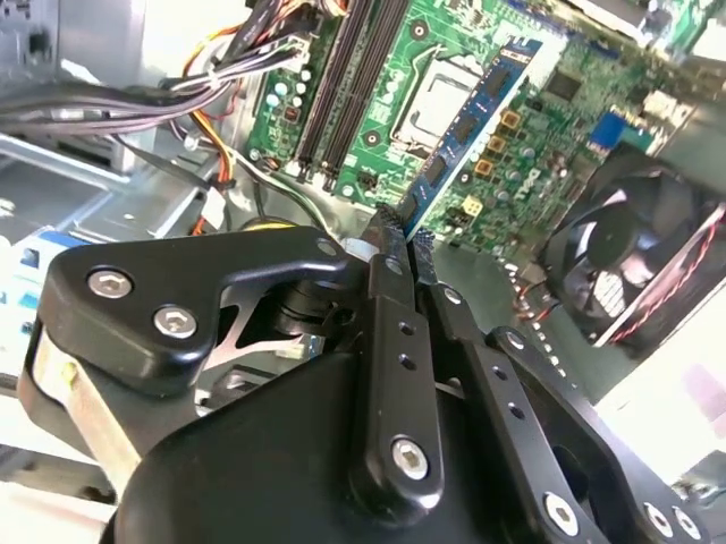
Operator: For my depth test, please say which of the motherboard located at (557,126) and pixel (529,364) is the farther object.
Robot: The motherboard located at (557,126).
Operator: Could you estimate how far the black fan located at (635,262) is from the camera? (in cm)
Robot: Its depth is about 23.4 centimeters.
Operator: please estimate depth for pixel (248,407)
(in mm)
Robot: 68 millimeters from the camera.
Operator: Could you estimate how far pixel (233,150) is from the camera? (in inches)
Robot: It's 12.1 inches away.
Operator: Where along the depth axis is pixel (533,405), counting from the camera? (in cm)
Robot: Approximately 10.2 centimeters.
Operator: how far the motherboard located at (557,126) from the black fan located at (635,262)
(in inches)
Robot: 4.9 inches
